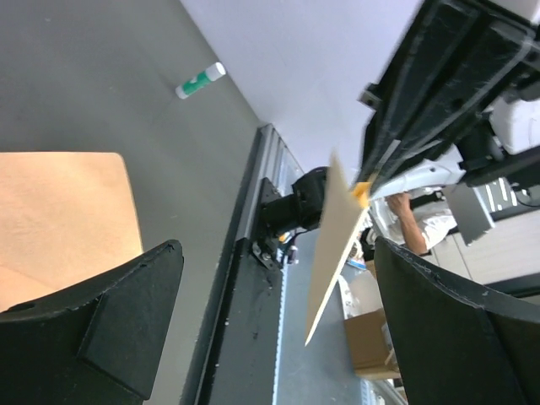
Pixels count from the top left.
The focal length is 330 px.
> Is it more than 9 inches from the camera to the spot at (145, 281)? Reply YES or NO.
NO
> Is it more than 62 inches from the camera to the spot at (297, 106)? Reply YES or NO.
NO
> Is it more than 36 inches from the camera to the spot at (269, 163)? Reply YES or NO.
NO
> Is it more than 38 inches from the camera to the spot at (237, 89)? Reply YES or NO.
NO
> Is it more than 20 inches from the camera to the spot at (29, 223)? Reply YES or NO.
NO
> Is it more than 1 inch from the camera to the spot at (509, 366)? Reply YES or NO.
YES
